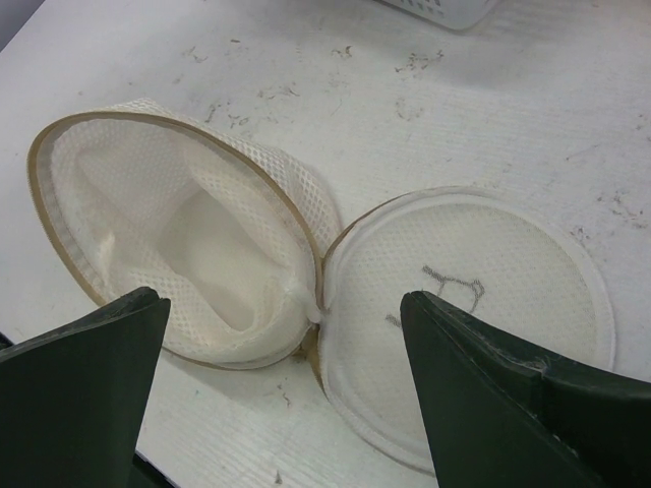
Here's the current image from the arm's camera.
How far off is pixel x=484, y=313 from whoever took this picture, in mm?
260 mm
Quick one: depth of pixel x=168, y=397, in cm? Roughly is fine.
29 cm
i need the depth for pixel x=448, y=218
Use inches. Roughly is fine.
11 in
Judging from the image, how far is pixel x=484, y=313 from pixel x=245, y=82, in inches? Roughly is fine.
11 in
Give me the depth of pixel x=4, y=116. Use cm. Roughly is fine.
50 cm
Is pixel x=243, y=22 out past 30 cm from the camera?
yes
